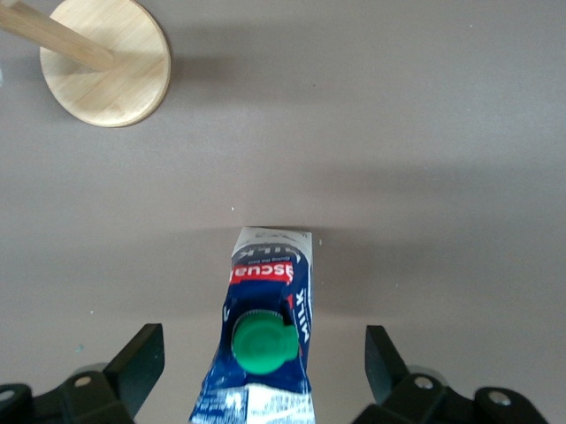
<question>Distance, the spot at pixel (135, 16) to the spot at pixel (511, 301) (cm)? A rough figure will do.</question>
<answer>49</answer>
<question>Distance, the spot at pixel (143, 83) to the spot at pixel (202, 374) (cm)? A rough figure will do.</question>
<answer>33</answer>
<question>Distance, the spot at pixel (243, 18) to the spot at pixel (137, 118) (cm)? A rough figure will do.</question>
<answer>14</answer>
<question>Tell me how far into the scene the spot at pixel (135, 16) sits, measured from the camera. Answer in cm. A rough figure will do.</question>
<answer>32</answer>
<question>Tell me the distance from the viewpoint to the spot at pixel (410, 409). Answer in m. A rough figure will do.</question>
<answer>0.09</answer>
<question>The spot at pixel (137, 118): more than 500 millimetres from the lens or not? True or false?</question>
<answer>False.</answer>
